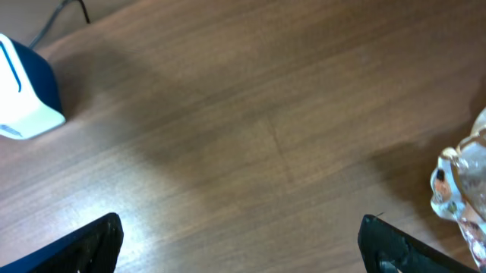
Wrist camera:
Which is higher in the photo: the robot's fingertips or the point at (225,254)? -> the robot's fingertips
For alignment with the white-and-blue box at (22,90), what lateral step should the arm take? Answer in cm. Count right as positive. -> -29.1
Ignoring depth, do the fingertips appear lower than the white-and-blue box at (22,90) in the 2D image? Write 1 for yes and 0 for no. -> 1
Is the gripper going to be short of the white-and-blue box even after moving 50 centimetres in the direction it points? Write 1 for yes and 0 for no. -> 0
